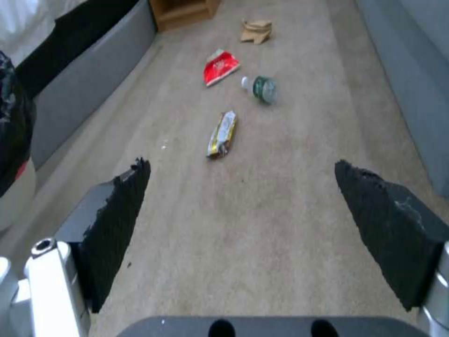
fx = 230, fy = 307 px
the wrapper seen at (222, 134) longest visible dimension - 158 millimetres
